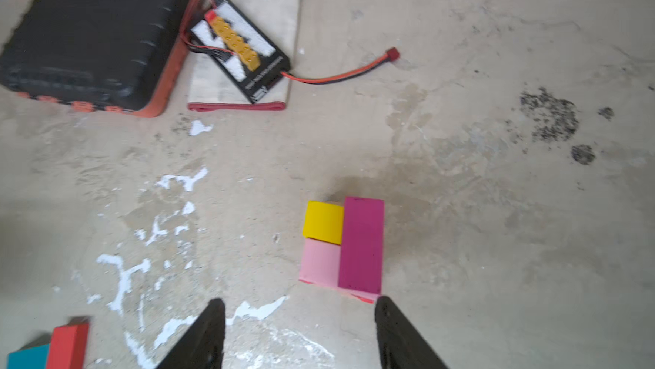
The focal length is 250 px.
Query: If I pad the canvas so the red block @ (65,356) ends up centred, which side needs the extra padding, left or right?
Result: left
Query: Sweeping your gaze up the frame from its lower edge, which would you notice first, the tower @ (344,245) or the red block @ (65,356)?
Result: the red block
Query: Suppose the planner mirrors the frame horizontally. Which side, right or left, holds the red block @ (65,356)?
Result: right
Query: If you swept your eyes up from the bottom edge of the picture, which of the tower @ (344,245) or the red block @ (65,356) would you come to first?
Result: the red block
